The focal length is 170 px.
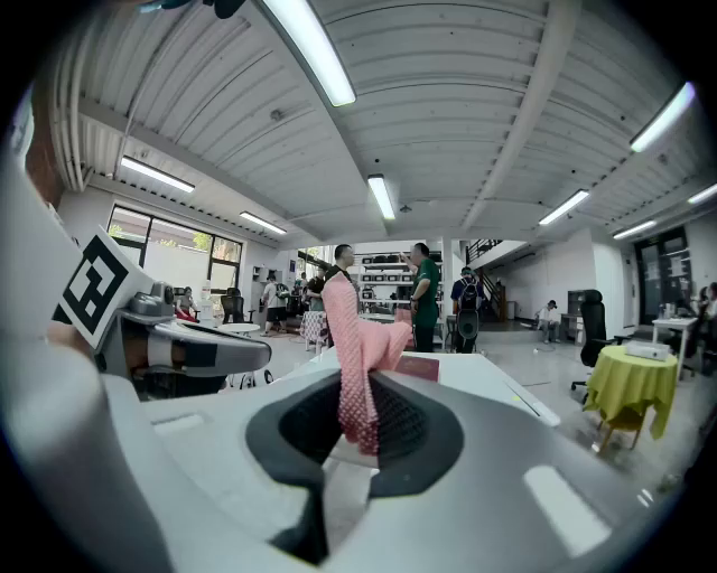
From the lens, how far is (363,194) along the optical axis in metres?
2.837

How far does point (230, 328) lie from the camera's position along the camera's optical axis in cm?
165.3

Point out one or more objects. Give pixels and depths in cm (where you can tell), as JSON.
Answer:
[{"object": "cloth", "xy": [360, 359]}, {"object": "book", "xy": [421, 366], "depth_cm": 55.9}]

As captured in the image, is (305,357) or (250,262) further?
(250,262)

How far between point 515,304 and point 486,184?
177.30 inches

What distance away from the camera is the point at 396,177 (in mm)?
2358

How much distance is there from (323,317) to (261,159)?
259.1cm

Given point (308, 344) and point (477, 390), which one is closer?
point (477, 390)

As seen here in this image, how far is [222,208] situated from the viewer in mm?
2995

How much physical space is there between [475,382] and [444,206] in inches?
136.31

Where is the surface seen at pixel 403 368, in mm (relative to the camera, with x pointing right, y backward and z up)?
(152, -547, -295)

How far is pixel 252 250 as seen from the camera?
4.528 metres

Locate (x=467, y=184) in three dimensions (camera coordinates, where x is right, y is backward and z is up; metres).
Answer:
(1.769, -2.262, 1.669)

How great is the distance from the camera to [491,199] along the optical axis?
2.329 meters

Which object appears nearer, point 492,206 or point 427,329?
point 427,329

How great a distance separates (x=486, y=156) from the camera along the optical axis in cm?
159.9

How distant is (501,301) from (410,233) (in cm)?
391.1

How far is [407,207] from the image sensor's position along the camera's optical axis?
2.612 meters
